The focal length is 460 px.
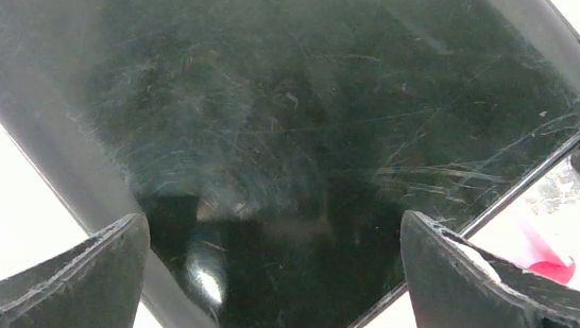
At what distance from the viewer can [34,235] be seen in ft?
1.086

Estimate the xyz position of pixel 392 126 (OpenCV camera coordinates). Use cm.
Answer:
(3.4, -1.2, 15.3)

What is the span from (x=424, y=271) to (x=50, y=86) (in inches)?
5.28

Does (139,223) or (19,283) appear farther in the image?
(139,223)

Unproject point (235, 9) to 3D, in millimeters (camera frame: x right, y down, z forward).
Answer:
(-18, -52, 154)

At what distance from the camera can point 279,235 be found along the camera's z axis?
0.152 meters

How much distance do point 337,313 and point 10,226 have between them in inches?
11.24

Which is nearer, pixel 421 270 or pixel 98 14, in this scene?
pixel 421 270

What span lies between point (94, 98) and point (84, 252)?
66 millimetres

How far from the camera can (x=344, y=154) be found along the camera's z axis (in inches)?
6.02

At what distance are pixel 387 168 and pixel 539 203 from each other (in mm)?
242

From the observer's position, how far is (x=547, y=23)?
0.157 m

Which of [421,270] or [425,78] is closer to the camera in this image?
[421,270]

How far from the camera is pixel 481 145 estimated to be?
0.154 meters

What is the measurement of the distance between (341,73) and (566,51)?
0.077 metres

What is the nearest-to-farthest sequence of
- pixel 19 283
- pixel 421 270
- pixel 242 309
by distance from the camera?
pixel 19 283, pixel 421 270, pixel 242 309

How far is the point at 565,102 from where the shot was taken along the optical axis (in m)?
0.155

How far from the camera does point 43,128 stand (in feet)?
0.521

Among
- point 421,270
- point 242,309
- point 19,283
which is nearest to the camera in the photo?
point 19,283

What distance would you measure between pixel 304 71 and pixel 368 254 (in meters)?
0.064

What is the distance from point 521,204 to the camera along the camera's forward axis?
0.340m

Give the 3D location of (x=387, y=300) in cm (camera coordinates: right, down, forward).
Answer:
(3.2, 4.5, 15.2)

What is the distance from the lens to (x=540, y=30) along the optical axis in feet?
0.513
